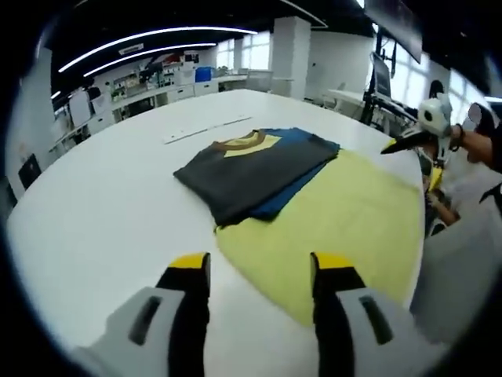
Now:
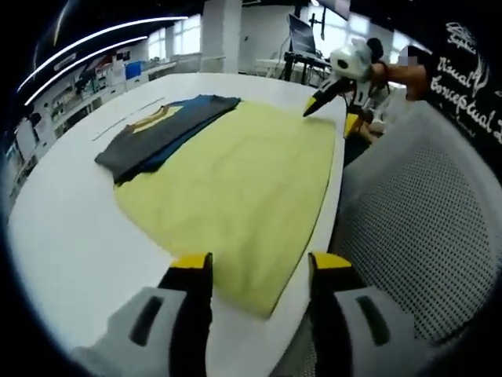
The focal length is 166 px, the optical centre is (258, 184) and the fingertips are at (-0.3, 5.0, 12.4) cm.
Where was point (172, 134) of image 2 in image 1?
[282, 177]
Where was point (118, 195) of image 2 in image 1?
[221, 241]
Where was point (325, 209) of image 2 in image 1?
[409, 288]
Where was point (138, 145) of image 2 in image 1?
[240, 179]
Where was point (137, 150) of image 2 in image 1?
[241, 186]
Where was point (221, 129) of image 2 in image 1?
[331, 182]
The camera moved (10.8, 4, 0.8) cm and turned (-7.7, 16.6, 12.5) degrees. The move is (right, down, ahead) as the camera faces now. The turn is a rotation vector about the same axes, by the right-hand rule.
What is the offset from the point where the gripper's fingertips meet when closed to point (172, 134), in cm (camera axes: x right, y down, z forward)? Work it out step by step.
In image 1: (282, 177)
Lens distortion: too large to triangulate
Depth by eye ≈ 25.8 cm
Right of the camera ≈ -15.4 cm
Down from the camera ≈ -8.9 cm
From the fingertips = (right, down, depth) - fingertips = (-15.4, -8.9, 25.8) - (-0.3, 5.0, 12.4) = (-15.1, -13.9, 13.4) cm
Is that point where the fingertips would close? no
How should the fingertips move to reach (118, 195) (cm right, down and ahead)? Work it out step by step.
In image 1: (221, 241)
Lens distortion: too large to triangulate
Depth by eye ≈ 16.5 cm
Right of the camera ≈ -19.2 cm
Down from the camera ≈ 1.6 cm
From the fingertips = (right, down, depth) - fingertips = (-19.2, 1.6, 16.5) - (-0.3, 5.0, 12.4) = (-18.9, -3.4, 4.1) cm
Is that point where the fingertips would close? no
